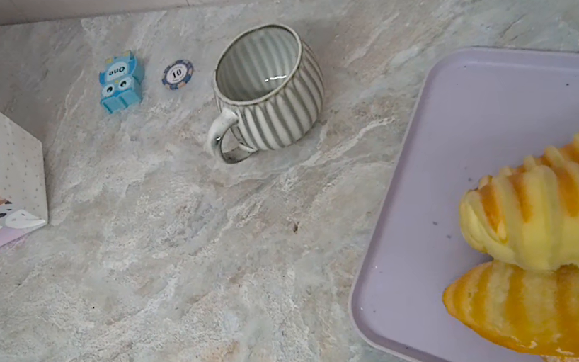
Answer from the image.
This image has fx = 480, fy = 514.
lens-to-spot at (320, 192) distance:
44 cm
distance from camera to the lilac tray at (412, 171):
43 cm
3D dist the lilac tray at (412, 171) to the spot at (320, 192):
8 cm
the spot at (451, 51) camera depth:
46 cm
depth at the spot at (258, 126):
43 cm
nearer of the spot at (251, 62) and the spot at (539, 244):
The spot at (539, 244)
dist the spot at (539, 244) to the spot at (258, 126):
24 cm
